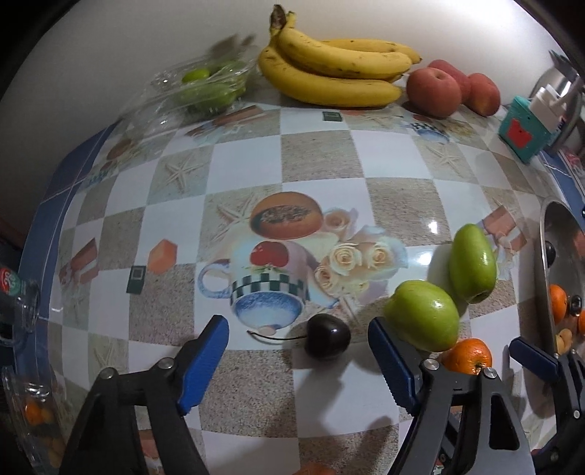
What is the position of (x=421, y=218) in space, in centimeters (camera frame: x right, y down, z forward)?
(9.7, -3.0, 15.4)

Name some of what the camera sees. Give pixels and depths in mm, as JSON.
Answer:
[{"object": "dark cherry", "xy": [328, 336], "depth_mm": 114}, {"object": "tablecloth", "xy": [318, 157], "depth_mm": 177}]

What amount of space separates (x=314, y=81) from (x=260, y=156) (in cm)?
11.2

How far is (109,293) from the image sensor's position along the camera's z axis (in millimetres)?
148

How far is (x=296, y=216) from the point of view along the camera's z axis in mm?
161

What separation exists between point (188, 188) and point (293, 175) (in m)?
0.09

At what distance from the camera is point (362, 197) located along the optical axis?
0.532 ft

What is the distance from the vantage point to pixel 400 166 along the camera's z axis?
0.559 feet

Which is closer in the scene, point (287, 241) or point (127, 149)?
point (287, 241)

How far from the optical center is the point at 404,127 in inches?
7.53

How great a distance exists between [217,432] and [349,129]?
0.28 metres

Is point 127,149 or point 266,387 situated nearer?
point 266,387

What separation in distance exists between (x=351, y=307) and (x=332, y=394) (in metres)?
0.06

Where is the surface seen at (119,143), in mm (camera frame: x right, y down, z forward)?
(-277, -179, 234)

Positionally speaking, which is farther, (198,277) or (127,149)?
(127,149)

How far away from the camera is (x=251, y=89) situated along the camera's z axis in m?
0.24

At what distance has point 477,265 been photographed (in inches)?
4.20

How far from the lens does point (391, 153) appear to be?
17.6 cm
